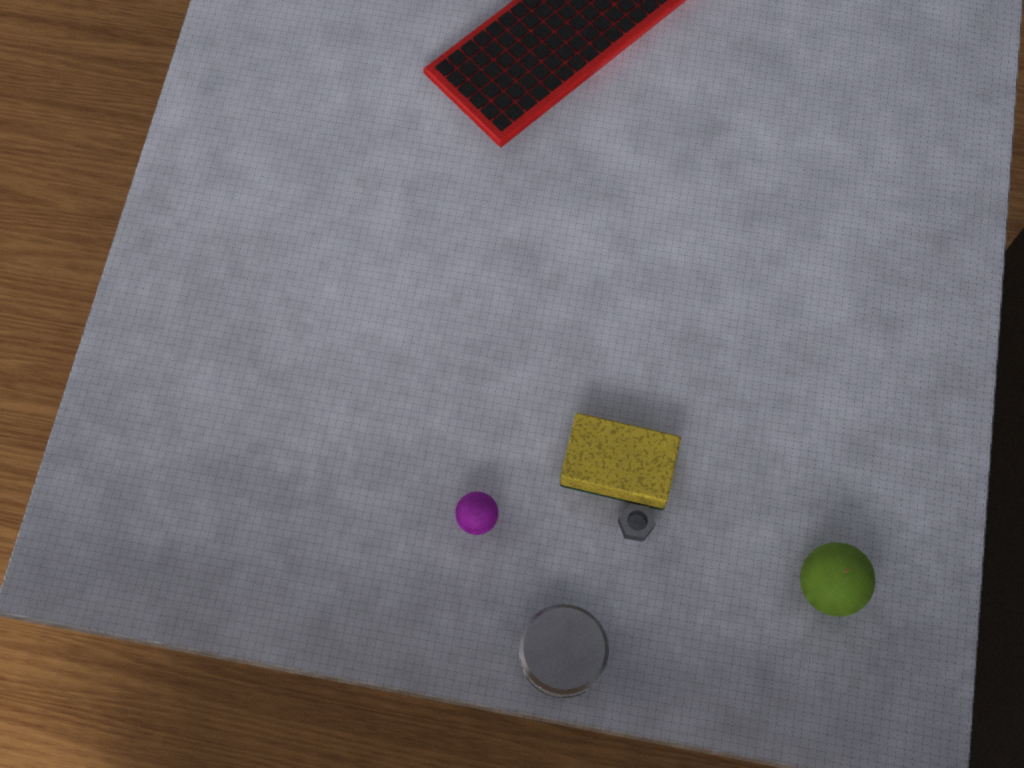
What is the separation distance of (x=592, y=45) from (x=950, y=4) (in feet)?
1.384

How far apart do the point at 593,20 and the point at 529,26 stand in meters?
0.074

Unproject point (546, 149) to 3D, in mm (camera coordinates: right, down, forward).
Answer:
(38, -260, 1519)

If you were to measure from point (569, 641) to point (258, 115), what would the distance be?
684mm

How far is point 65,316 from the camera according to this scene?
242.7 cm

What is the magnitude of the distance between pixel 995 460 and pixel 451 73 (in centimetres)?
115.2

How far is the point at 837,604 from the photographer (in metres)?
1.289

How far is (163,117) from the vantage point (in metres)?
1.533

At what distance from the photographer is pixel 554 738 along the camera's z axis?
2.174 metres

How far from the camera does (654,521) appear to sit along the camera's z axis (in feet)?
4.440

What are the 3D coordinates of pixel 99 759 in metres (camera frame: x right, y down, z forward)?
(-0.651, 0.592, 2.162)

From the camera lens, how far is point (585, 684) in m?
1.281

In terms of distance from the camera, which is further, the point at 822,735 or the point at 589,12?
the point at 589,12

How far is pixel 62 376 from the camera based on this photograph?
7.834 feet

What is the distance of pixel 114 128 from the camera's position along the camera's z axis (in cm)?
256.1

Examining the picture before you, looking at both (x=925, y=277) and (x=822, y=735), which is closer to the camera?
(x=822, y=735)

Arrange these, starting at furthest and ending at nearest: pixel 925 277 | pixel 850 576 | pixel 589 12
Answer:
pixel 589 12
pixel 925 277
pixel 850 576

